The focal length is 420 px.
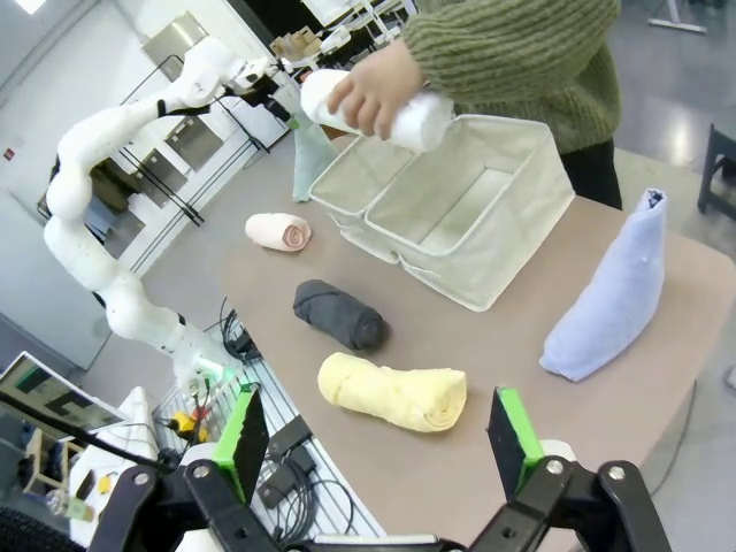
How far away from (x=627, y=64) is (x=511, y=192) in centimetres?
248.5

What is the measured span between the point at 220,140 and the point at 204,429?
381.1 cm

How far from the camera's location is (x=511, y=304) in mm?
604

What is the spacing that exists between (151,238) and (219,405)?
368.1 cm

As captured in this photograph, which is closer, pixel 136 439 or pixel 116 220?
pixel 136 439

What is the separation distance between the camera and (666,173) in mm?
1522

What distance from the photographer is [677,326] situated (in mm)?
436

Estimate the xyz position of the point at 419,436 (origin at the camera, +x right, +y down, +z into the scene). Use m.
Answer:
(0.071, 0.212, 0.562)

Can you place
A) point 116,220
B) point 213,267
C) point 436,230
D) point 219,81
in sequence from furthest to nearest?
point 116,220 → point 213,267 → point 219,81 → point 436,230

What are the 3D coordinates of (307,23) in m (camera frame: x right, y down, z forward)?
(-0.636, -2.735, 3.709)

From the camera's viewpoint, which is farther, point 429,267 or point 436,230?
point 436,230

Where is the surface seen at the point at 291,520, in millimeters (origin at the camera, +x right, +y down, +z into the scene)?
(-156, 471, 740)

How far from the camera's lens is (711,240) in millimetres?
1247

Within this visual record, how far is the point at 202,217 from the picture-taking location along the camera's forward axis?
4.128 metres

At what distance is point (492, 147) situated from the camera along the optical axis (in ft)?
2.358

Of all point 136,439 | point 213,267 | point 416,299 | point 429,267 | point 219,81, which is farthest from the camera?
point 213,267

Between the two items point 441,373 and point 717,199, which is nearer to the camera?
point 441,373

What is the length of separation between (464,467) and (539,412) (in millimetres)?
122

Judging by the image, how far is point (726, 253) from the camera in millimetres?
1186

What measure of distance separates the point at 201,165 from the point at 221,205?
0.559m

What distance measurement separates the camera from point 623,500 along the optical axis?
3.00 inches

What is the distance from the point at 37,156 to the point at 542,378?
4.685 metres

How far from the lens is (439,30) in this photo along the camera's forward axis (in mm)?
393
